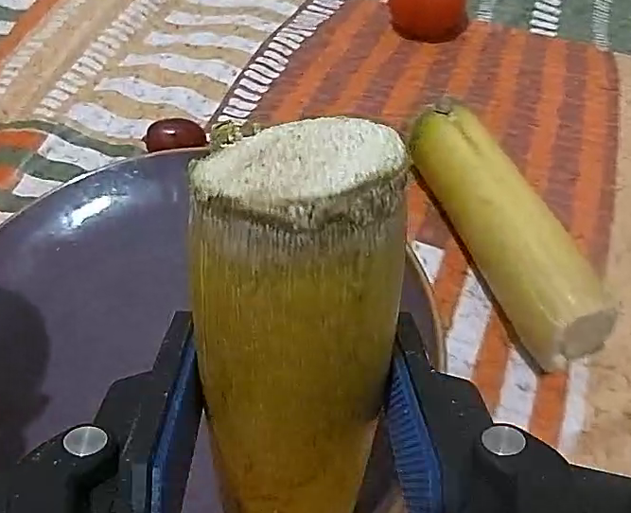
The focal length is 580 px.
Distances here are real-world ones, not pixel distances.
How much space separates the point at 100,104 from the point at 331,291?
244 mm

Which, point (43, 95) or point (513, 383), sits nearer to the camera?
point (513, 383)

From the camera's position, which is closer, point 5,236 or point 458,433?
point 458,433

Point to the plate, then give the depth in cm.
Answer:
[78,280], 22.3 cm

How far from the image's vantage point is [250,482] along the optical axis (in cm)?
11.0

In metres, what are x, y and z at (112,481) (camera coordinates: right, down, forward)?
(-0.028, 0.032, 0.075)

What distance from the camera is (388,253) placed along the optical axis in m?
0.086

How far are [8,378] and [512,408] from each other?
7.14 inches

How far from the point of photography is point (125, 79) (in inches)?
11.43

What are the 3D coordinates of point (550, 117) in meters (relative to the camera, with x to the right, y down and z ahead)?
(0.113, -0.064, 0.260)

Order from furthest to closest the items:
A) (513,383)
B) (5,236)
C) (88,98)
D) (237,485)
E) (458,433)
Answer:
(88,98)
(5,236)
(513,383)
(237,485)
(458,433)

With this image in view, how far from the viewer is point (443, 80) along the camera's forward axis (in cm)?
28.4

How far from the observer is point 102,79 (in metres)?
0.297

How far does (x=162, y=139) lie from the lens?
0.254 meters

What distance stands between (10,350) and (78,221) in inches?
2.53

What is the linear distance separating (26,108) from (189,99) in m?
0.100

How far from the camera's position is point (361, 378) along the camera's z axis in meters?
0.095

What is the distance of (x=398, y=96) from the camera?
27.6 centimetres
